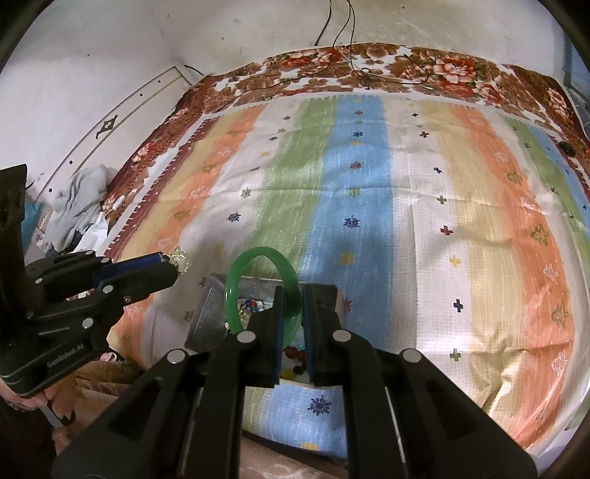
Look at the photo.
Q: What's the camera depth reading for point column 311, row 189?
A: 36.0 cm.
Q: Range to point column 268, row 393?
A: 20.3 cm.
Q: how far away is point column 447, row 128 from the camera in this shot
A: 37.3 cm.
